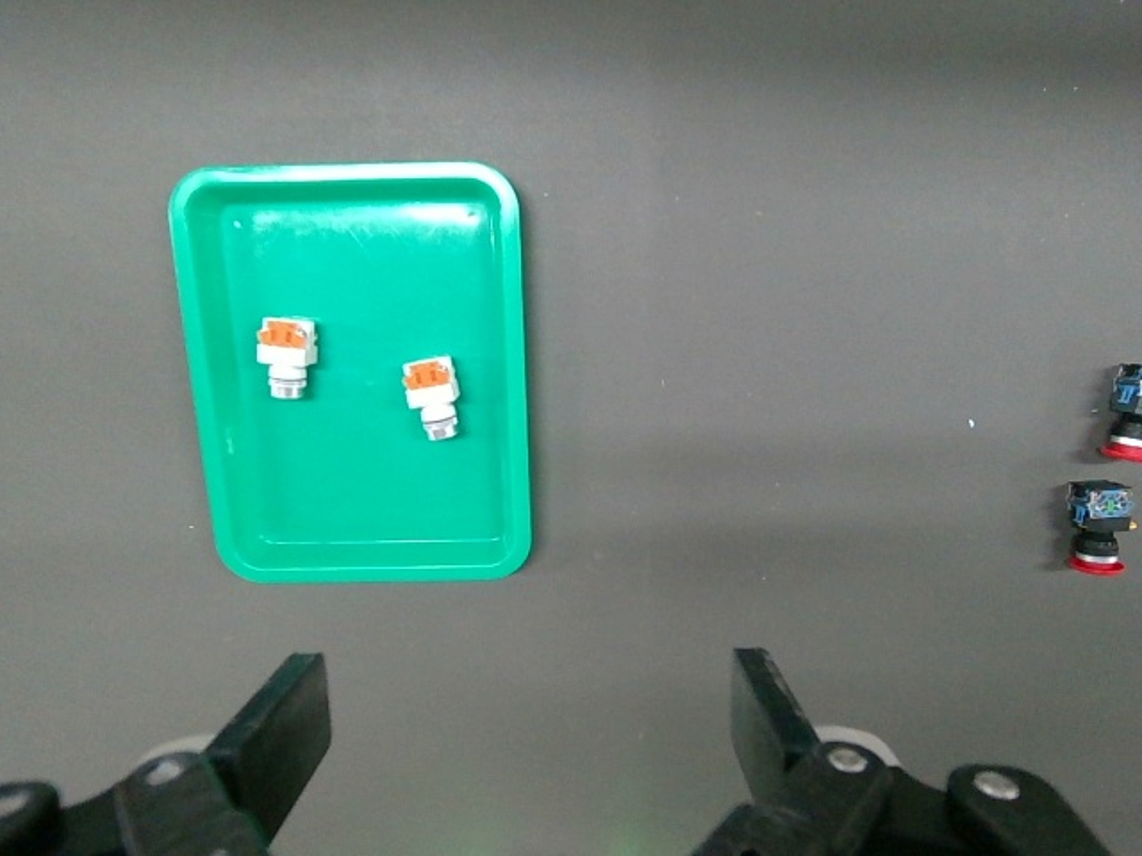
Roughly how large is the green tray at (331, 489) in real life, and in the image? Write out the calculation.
Physical span ≈ 32.9 cm
Edges: (342, 166), (359, 580)
Span in the image = √((359 - 342)² + (580 - 166)²) = 414 px
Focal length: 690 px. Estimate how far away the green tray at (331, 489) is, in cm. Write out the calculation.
Distance = focal length × physical span / span in the image = 690 × 32.9 / 414 = 54.8 cm
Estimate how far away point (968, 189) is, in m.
0.535
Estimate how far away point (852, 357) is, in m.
0.565
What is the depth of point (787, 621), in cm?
61.9
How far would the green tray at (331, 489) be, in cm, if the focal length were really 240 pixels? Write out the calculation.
Distance = focal length × physical span / span in the image = 240 × 32.9 / 414 = 19.1 cm
